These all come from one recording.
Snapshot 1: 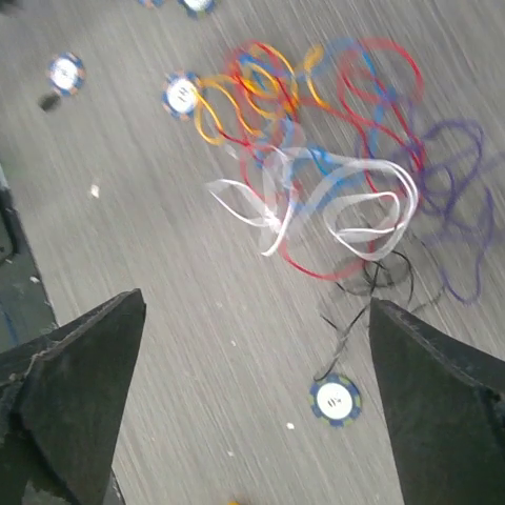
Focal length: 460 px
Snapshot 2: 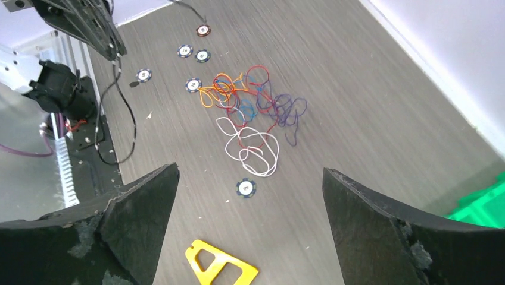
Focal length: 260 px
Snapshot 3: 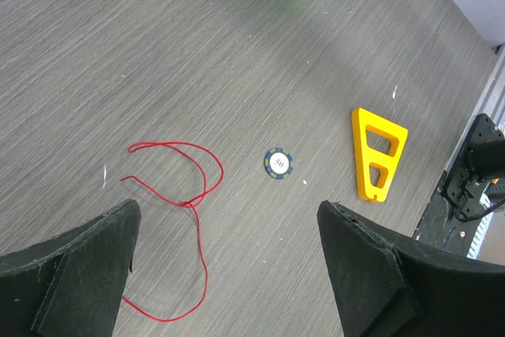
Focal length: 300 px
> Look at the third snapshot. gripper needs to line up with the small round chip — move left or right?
right
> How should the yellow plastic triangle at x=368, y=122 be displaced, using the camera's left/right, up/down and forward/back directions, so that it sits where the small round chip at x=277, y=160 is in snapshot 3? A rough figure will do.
left by 138mm, down by 55mm, back by 49mm
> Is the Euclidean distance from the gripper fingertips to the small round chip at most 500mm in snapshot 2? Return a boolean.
true
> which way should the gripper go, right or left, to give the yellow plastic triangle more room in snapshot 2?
right
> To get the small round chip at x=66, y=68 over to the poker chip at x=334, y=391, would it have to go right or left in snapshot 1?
right
